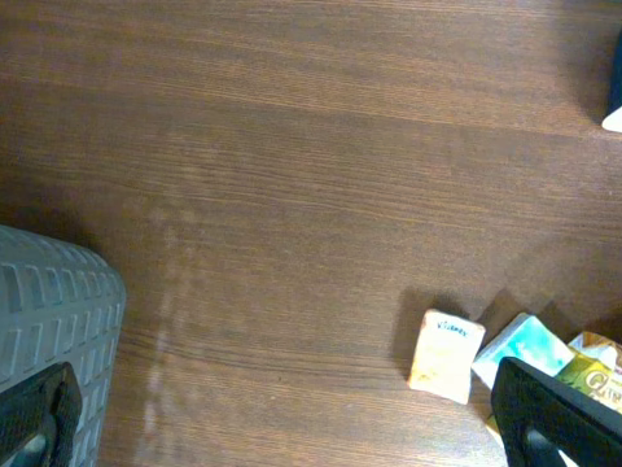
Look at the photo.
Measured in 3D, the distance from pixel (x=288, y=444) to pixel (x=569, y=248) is 0.343 metres.
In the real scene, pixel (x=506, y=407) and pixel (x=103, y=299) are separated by 0.344 metres, point to point.
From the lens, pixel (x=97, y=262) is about 0.377 metres away.
